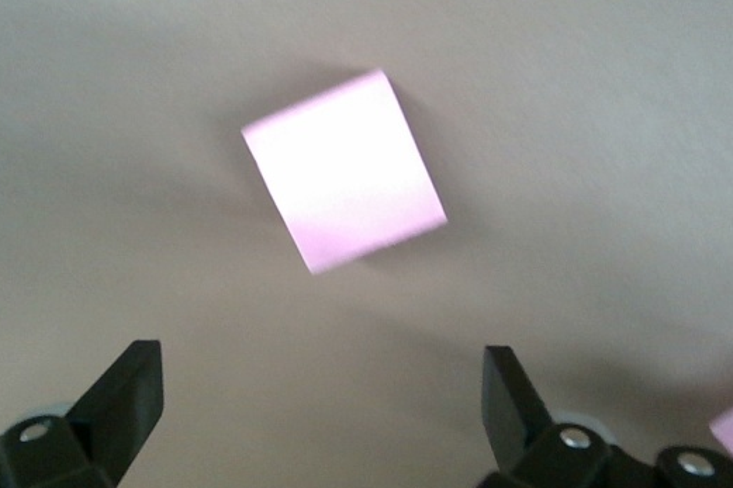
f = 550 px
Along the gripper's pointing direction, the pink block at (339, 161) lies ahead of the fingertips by 4.7 cm.
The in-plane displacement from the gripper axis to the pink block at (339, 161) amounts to 0.4 cm to the right and 6.0 cm up.
